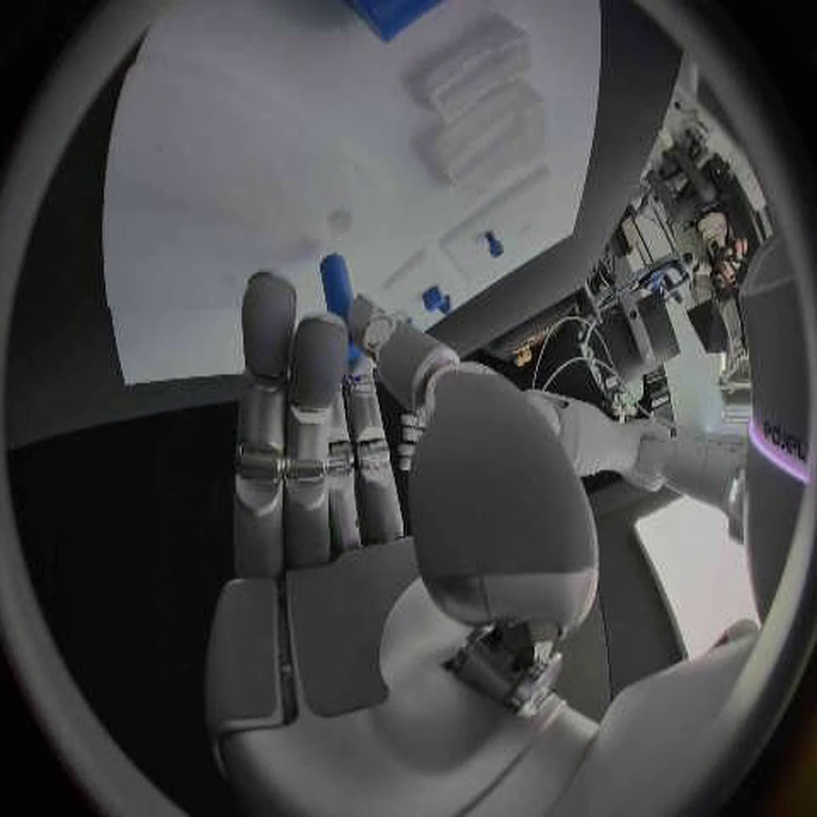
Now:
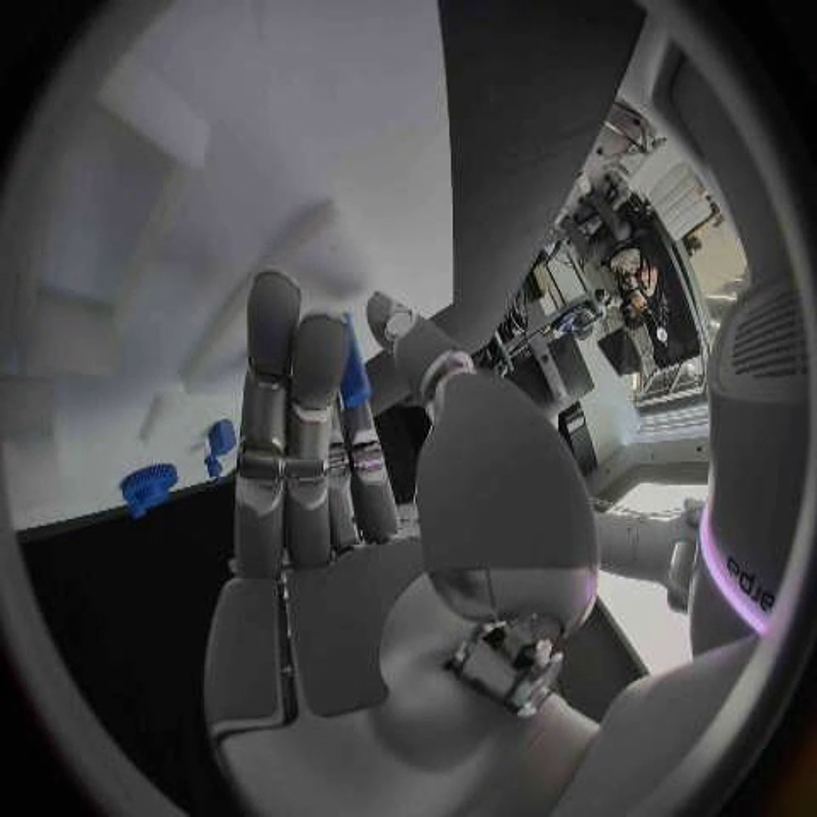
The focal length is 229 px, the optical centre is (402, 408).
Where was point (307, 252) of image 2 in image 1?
[529, 190]
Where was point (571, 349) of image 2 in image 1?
[659, 310]
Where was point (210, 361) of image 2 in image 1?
[463, 236]
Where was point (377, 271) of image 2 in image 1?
[546, 207]
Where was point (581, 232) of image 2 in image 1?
[667, 188]
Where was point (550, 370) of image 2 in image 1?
[638, 327]
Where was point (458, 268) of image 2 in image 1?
[578, 212]
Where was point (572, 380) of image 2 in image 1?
[658, 342]
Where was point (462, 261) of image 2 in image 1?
[581, 208]
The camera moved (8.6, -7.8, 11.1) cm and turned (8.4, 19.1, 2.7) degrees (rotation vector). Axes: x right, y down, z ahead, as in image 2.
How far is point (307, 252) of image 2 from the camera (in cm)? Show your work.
In image 1: (529, 190)
Lens distortion: too large to triangulate
Depth ≈ 8.2 cm
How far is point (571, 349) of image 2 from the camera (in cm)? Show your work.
In image 1: (659, 310)
Lens distortion: too large to triangulate
Depth ≈ 109.6 cm
